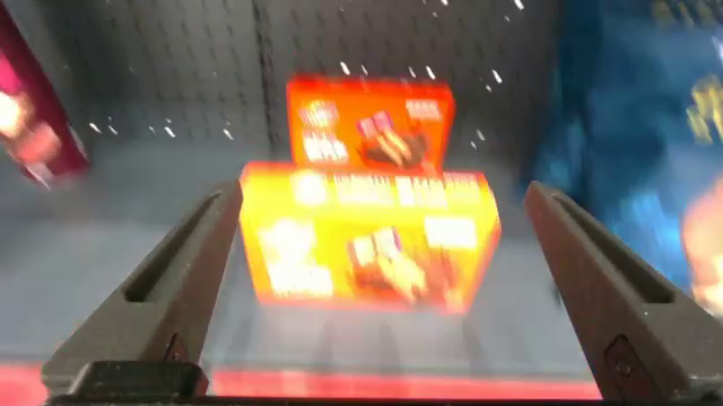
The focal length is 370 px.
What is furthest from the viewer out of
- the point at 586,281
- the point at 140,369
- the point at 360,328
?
the point at 360,328

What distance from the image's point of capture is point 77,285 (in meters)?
0.318

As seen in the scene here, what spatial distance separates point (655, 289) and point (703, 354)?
0.66 inches

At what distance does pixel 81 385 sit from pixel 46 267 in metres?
0.365

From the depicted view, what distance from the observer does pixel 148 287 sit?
0.079m

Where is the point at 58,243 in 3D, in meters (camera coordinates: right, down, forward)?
(-0.290, 0.038, 0.351)

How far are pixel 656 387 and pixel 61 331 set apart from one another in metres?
0.369

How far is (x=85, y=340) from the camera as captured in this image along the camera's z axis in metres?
0.065

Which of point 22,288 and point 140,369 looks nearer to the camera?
point 140,369

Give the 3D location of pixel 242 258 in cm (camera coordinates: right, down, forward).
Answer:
(-11.1, 5.3, 34.7)

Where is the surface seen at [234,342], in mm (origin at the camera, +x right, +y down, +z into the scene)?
(-98, 109, 287)

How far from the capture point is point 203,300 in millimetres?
91

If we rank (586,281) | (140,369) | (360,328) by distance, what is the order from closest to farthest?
(140,369), (586,281), (360,328)

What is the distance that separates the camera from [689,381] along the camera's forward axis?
0.198 feet

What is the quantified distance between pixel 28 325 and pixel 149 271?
1.021ft

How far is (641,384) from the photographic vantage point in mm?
71

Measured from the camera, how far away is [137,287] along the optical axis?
0.253 feet

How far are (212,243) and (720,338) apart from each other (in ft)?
0.359

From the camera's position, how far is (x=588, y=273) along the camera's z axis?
8.8 cm

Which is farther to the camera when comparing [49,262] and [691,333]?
[49,262]

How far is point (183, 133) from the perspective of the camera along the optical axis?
0.475 metres

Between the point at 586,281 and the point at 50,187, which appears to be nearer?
the point at 586,281
